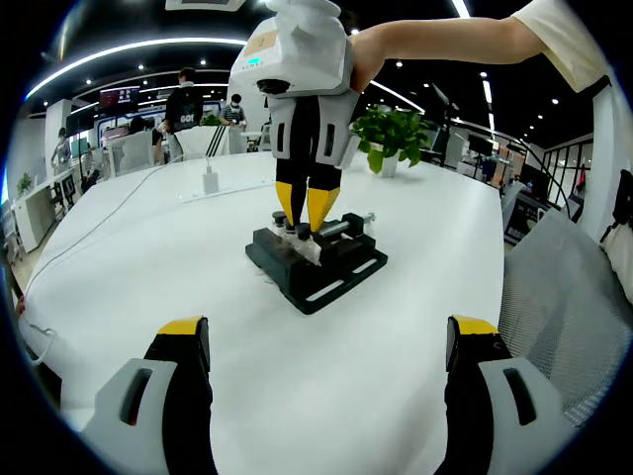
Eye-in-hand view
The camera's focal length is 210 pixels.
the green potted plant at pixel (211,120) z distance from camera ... 242.3 centimeters
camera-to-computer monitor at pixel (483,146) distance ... 368.1 centimeters
